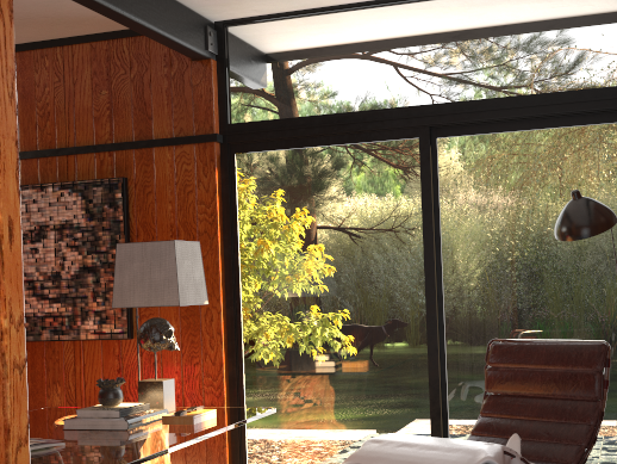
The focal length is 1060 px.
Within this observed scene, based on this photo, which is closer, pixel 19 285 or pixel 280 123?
pixel 19 285

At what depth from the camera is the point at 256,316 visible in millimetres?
5534

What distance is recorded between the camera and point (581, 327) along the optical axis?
16.7ft

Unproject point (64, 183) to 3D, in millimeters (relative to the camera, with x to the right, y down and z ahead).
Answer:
(-1332, -267, 5728)

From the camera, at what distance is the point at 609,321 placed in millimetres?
5069

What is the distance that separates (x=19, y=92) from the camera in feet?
19.4

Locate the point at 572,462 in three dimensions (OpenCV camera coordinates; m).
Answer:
(1.04, 0.91, 4.20)

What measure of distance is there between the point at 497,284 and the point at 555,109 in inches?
34.6

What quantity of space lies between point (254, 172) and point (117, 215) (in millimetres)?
774

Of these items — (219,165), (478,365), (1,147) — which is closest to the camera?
(1,147)

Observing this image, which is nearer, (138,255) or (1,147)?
(1,147)

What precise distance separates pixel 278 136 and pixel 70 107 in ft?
3.95

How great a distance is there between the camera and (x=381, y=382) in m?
5.32

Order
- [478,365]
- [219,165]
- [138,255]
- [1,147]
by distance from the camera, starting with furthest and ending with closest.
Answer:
[219,165]
[478,365]
[138,255]
[1,147]

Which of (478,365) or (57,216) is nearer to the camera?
(478,365)

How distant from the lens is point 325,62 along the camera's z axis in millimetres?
5478

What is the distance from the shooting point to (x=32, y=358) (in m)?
5.82

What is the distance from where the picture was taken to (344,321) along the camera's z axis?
212 inches

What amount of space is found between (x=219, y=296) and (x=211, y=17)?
1.46 metres

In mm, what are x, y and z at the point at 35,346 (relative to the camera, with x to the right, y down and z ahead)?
(-1531, 640, 5819)

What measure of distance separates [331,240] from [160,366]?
115 cm

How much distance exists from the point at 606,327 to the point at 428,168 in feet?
3.75

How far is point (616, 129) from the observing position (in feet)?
16.7
